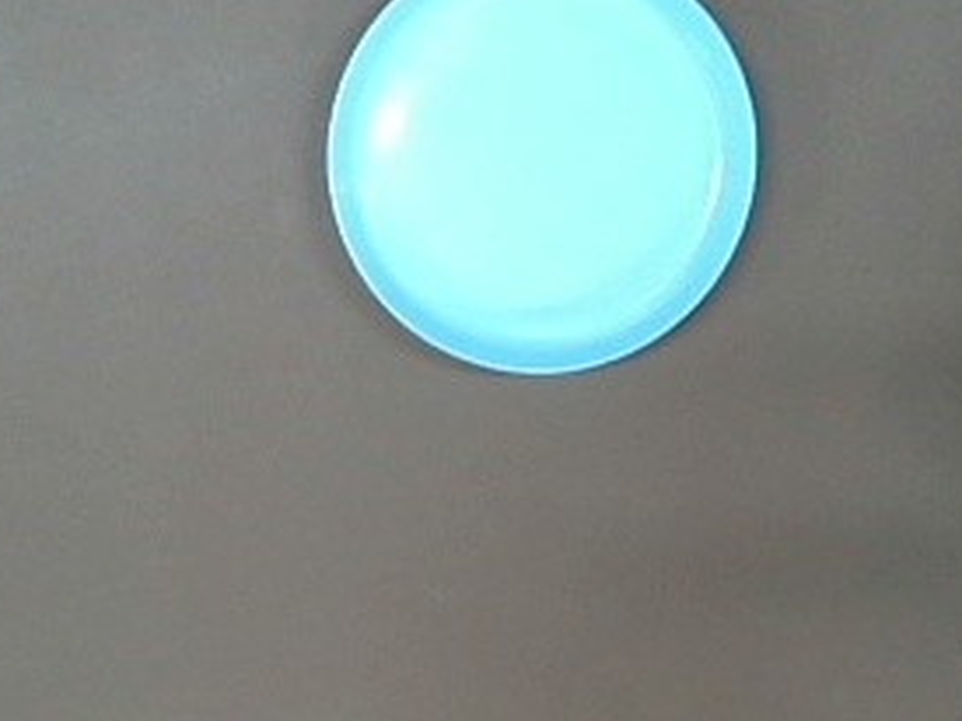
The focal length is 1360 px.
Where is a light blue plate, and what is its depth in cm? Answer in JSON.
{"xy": [540, 131], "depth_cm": 59.7}
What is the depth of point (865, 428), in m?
0.62
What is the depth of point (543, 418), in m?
0.63
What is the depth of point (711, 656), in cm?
64.8
